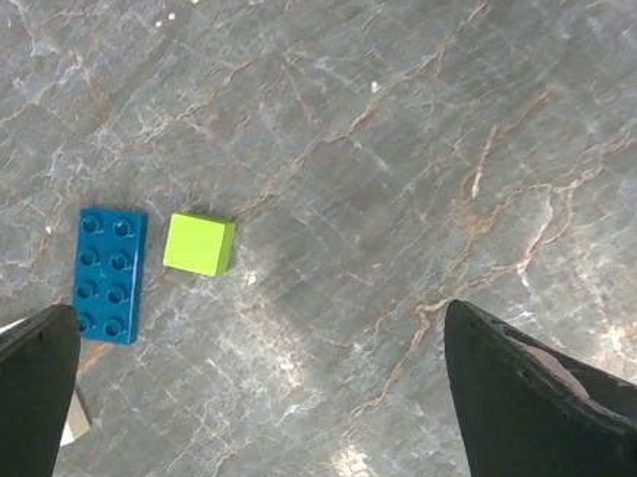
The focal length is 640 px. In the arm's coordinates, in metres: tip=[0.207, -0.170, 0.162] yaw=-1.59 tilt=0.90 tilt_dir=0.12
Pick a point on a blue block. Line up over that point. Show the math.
Blue block: pixel (107, 244)
Spot straight below the gripper: (316, 280)
Error right in the image ≈ -0.099 m
Error up in the image ≈ 0.017 m
Image right, in the arm's axes = (cos(yaw), sin(yaw)) = (cos(-1.59), sin(-1.59)) = (-0.019, -1.000)
Image up, in the arm's axes = (-sin(yaw), cos(yaw)) = (1.000, -0.019)
Move = error right × image right + error up × image up = -0.099 × (-0.019, -1.000) + 0.017 × (1.000, -0.019) = (0.019, 0.099) m
Target = tip + move = (0.207, -0.170) + (0.019, 0.099) = (0.226, -0.071) m
Length of the move = √(0.019² + 0.099²) = 0.101 m
Lined up already (within 0.02 m)? 0.101 ≥ 0.02, so no
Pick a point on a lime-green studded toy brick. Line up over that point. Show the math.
Lime-green studded toy brick: pixel (198, 241)
Spot straight below the gripper: (316, 280)
Error right in the image ≈ -0.050 m
Error up in the image ≈ 0.018 m
Image right, in the arm's axes = (cos(yaw), sin(yaw)) = (cos(-1.59), sin(-1.59)) = (-0.019, -1.000)
Image up, in the arm's axes = (-sin(yaw), cos(yaw)) = (1.000, -0.019)
Move = error right × image right + error up × image up = -0.050 × (-0.019, -1.000) + 0.018 × (1.000, -0.019) = (0.019, 0.050) m
Target = tip + move = (0.207, -0.170) + (0.019, 0.050) = (0.226, -0.120) m
Length of the move = √(0.019² + 0.050²) = 0.053 m
Lined up already (within 0.02 m)? 0.053 ≥ 0.02, so no
